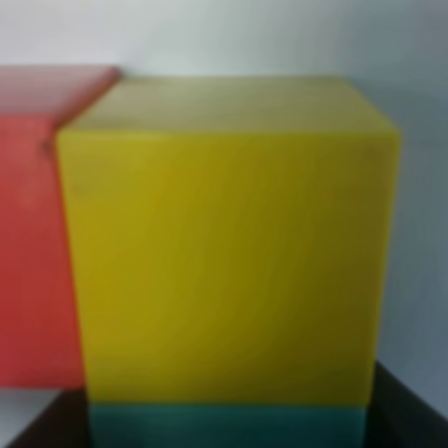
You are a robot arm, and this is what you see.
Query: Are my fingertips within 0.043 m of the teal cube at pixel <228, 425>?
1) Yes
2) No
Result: 1) Yes
